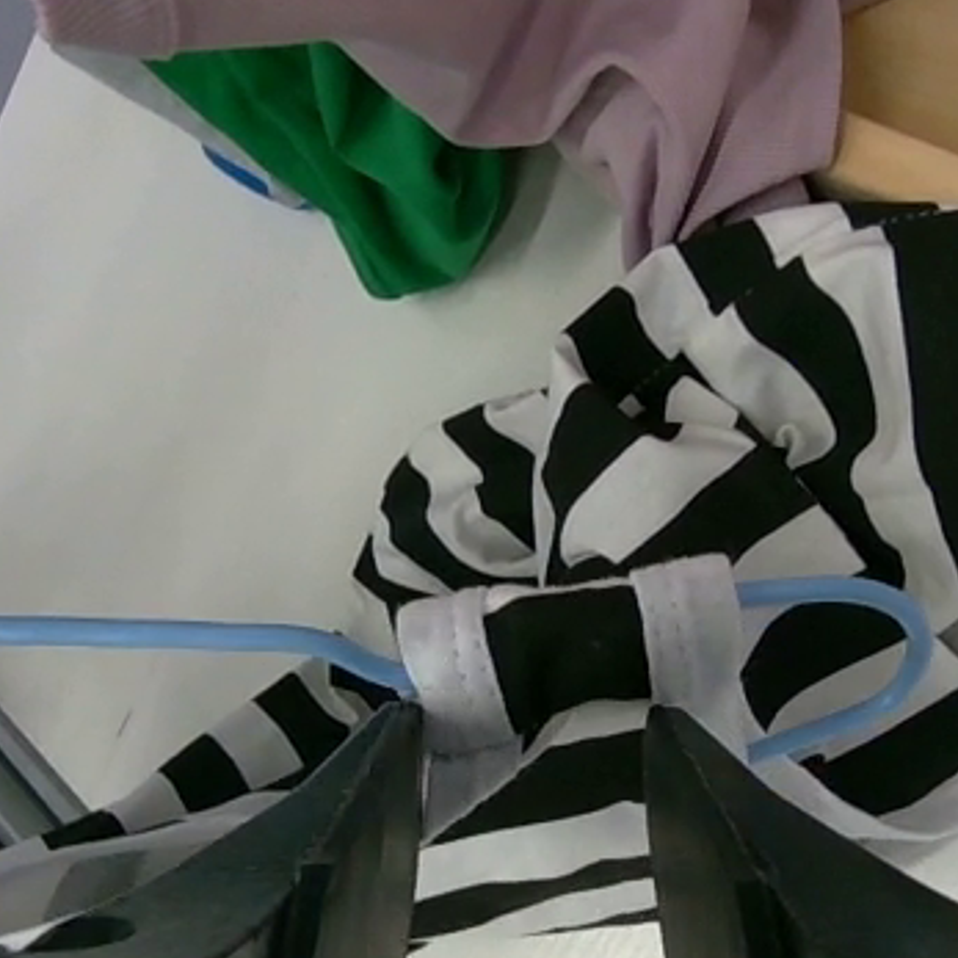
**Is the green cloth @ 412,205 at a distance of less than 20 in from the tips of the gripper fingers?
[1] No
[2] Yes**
2

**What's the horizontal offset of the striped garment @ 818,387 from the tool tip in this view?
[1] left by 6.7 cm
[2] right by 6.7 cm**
2

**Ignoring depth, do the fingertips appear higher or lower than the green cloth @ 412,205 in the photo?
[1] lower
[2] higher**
1

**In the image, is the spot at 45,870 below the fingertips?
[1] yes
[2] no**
1

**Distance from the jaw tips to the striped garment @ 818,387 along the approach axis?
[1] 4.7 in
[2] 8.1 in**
1

